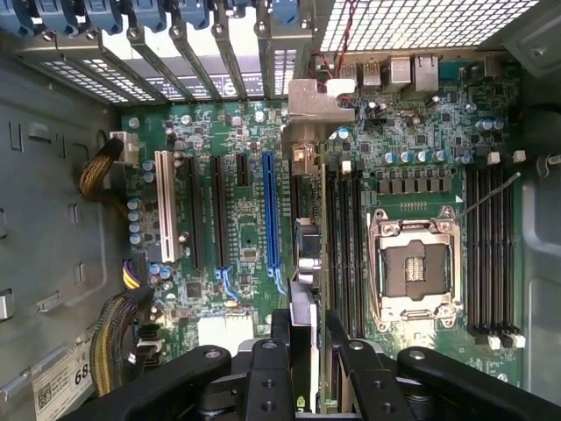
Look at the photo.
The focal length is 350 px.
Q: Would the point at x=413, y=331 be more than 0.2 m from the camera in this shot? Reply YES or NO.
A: YES
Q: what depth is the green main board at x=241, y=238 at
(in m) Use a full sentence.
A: In camera coordinates, the green main board at x=241, y=238 has a depth of 0.279 m.
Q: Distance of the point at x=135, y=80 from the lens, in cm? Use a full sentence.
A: The point at x=135, y=80 has a depth from the camera of 21.4 cm.
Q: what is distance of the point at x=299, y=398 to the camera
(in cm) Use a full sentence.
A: Measured from the camera, the point at x=299, y=398 is 15.0 cm away.
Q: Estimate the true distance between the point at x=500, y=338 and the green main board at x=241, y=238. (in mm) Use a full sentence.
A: The 3D distance between the point at x=500, y=338 and the green main board at x=241, y=238 comes to 223 mm.
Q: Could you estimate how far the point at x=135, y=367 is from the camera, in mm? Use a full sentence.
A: The z-distance from the camera to the point at x=135, y=367 is 257 mm.
